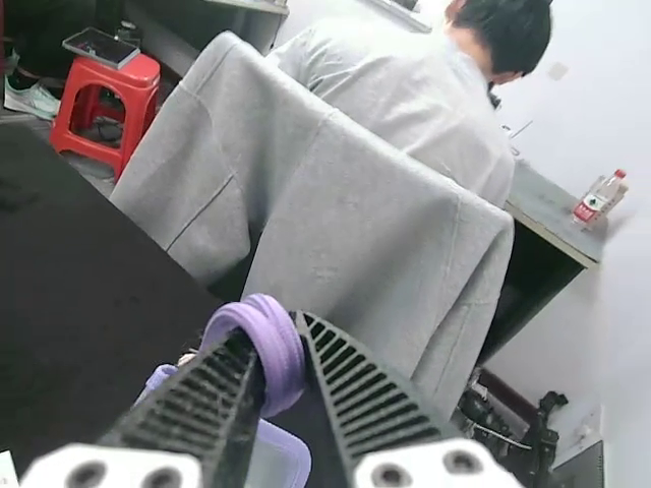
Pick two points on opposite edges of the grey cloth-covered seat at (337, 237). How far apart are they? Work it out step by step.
True size ≈ 52.7 cm
Edges: (156, 118), (485, 334)
Size in pixels = √((485 - 156)² + (334 - 118)²) = 394 px
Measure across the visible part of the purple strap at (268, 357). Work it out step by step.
True size ≈ 3.0 cm
Edges: (222, 307), (301, 393)
Size in pixels = √((301 - 222)² + (393 - 307)²) = 117 px
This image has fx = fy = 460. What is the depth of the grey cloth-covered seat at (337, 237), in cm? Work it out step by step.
Distance from the camera = focal length · true size / size in pixels = 460 · 52.7 / 394 = 61.5 cm
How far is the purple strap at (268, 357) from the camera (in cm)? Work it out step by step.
Distance from the camera = focal length · true size / size in pixels = 460 · 3.0 / 117 = 11.8 cm
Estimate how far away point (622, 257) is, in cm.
156.1
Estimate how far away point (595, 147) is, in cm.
166.6
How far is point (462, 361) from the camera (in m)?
0.62
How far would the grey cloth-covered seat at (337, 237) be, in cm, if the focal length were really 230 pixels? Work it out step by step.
Distance from the camera = focal length · true size / size in pixels = 230 · 52.7 / 394 = 30.8 cm
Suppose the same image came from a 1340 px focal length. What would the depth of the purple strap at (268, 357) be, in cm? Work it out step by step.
Distance from the camera = focal length · true size / size in pixels = 1340 · 3.0 / 117 = 34.4 cm
